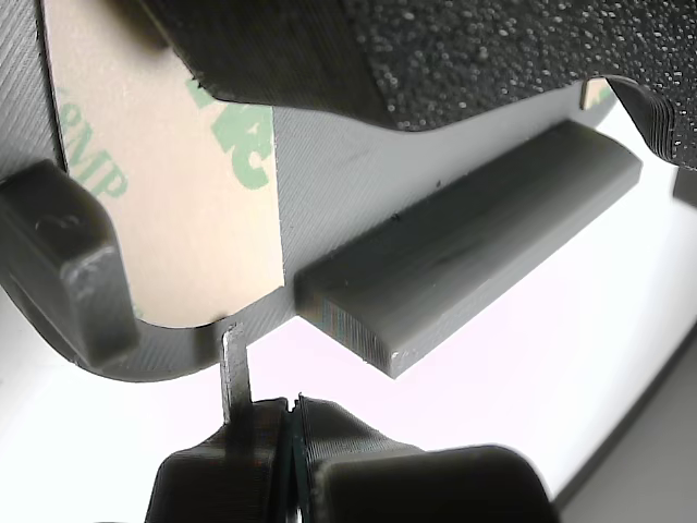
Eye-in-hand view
Which object has the greater depth, the spot at (80, 399) or the spot at (652, 500)? -> The spot at (652, 500)
Checking: how far is the spot at (77, 303) from my camera right now? Write numbers in words. -> Six centimetres
Please report the distance between the lens and the tape strip near (179, 202). Write numbers in words. -> Nine centimetres
